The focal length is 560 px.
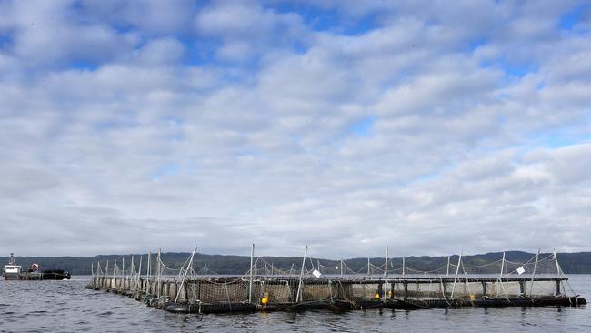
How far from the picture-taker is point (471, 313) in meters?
73.4

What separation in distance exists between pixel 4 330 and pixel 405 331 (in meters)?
39.9

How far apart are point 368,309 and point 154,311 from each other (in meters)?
28.7

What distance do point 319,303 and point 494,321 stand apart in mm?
21516

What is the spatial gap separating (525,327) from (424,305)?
20883 millimetres

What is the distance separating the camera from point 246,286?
7106cm

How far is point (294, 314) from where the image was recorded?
6825 cm

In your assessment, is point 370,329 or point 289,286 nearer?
point 370,329

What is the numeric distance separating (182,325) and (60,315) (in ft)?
82.1

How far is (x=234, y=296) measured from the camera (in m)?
70.1

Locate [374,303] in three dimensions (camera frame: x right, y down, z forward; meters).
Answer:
(10.68, 18.58, 75.38)

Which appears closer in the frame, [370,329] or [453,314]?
[370,329]

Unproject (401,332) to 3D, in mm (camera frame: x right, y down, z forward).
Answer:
(10485, 16425, 54938)

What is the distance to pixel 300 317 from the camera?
215 ft

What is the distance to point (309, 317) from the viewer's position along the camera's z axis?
64.8 m

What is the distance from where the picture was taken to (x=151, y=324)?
2354 inches

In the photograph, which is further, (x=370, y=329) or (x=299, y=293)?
(x=299, y=293)

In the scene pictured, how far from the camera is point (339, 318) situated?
64.6 metres

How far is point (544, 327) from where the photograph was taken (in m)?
60.9

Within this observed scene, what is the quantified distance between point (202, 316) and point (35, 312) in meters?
28.9

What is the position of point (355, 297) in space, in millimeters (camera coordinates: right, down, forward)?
(8497, 18464, 78000)
